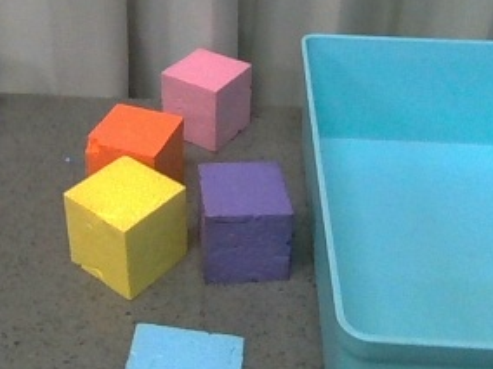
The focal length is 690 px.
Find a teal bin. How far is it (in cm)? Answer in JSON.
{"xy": [455, 155], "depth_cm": 61.6}
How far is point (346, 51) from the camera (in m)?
0.603
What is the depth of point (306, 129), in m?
0.530
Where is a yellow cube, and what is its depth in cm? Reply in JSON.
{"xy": [124, 215], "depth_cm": 44.7}
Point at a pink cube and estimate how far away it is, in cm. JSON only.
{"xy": [205, 87], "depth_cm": 60.0}
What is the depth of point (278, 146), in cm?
63.2
